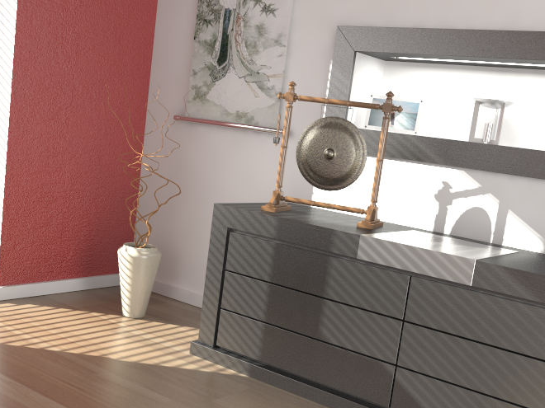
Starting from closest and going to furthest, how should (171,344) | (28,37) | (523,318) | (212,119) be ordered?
(523,318), (171,344), (28,37), (212,119)

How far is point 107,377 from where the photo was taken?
98.2 inches

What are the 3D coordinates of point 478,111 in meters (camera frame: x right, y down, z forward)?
(0.80, -0.36, 2.89)

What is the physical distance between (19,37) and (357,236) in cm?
175

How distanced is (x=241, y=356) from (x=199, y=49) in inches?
62.0

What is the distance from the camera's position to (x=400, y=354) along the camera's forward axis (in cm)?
234

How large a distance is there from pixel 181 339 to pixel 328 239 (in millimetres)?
902

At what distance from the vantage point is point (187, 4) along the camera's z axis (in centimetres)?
363

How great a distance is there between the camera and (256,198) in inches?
134

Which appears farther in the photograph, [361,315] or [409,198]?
[409,198]

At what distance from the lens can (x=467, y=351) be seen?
7.25 feet

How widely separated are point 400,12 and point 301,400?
5.14 feet

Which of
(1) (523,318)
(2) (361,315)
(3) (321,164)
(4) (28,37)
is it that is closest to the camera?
(1) (523,318)

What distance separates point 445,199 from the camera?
2.85 m

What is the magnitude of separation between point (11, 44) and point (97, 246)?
1.06m

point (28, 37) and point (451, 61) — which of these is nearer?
point (451, 61)

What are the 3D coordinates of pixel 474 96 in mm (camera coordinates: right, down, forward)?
(828, -442, 3036)

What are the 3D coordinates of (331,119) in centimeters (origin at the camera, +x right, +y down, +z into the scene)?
(22, -32, 275)

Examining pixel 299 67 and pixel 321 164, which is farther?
pixel 299 67

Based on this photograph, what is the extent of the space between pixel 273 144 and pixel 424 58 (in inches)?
30.2

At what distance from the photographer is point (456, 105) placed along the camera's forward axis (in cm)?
308

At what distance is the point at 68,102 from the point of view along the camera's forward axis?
3417mm

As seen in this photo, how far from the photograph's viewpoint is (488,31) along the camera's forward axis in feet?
8.95
